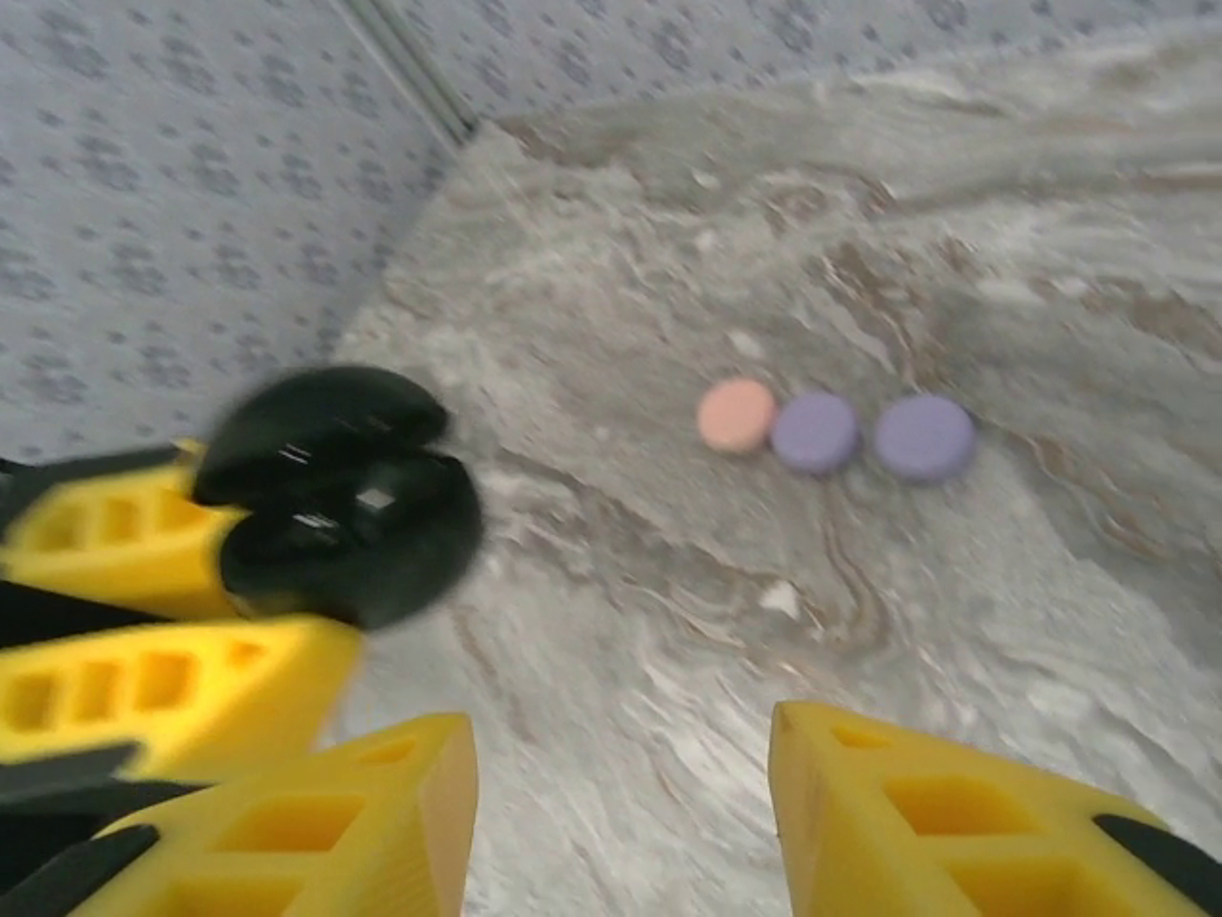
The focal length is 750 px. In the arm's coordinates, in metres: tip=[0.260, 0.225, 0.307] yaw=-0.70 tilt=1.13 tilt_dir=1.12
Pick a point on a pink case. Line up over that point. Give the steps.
Pink case: at (736, 415)
Where the gripper would land: (951, 907)
Error right in the picture ≈ -0.052 m
Error up in the picture ≈ 0.257 m
Picture right, in the arm's axes = (cos(yaw), sin(yaw)) = (cos(-0.70), sin(-0.70)) = (0.765, -0.644)
Picture up, in the arm's axes = (-sin(yaw), cos(yaw)) = (0.644, 0.765)
Move = error right × picture right + error up × picture up = -0.052 × (0.765, -0.644) + 0.257 × (0.644, 0.765) = (0.126, 0.230) m
New position = tip + move = (0.260, 0.225) + (0.126, 0.230) = (0.386, 0.455) m
Length of the move = √(0.126² + 0.230²) = 0.262 m
Lined up before the move (within 0.02 m)? 0.262 ≥ 0.02, so no
